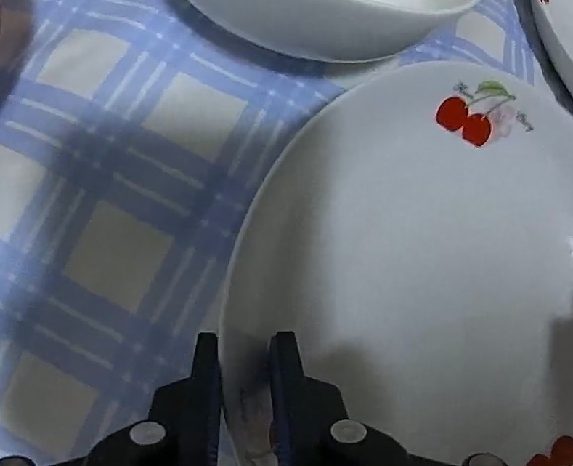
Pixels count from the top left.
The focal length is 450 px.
Of the spot at pixel 385,428 and the spot at pixel 296,436, which lies nearer to the camera? Answer: The spot at pixel 296,436.
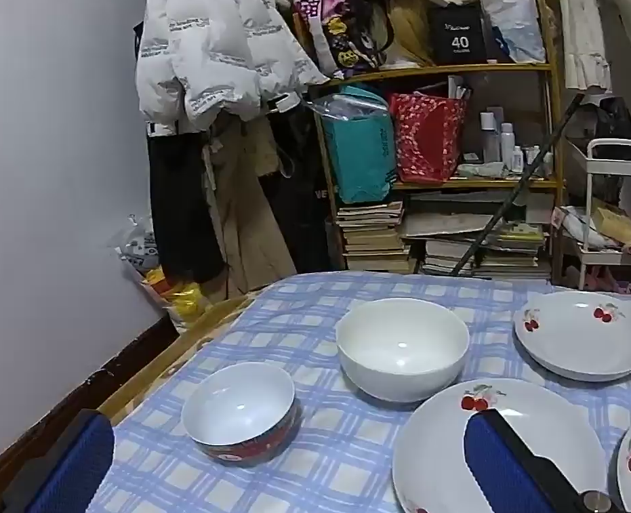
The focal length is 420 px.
Of the spot at pixel 574,455 and the spot at pixel 51,85, which lies nearer to the camera? Answer: The spot at pixel 574,455.
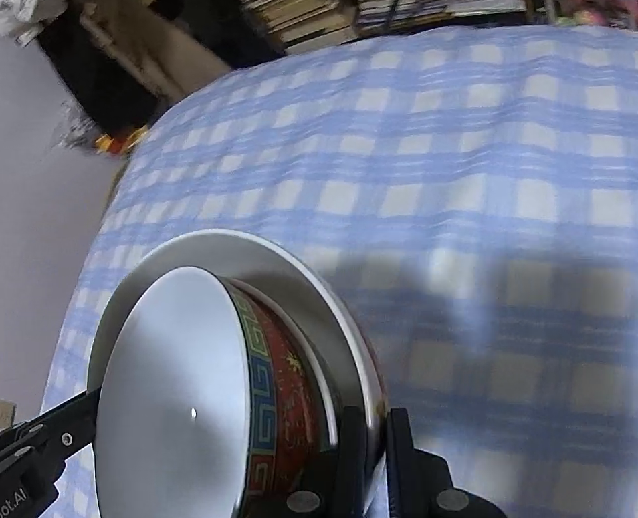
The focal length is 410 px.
Of the spot at pixel 109,393 and the spot at pixel 138,200, which lies nearer to the camera? Answer: The spot at pixel 109,393.
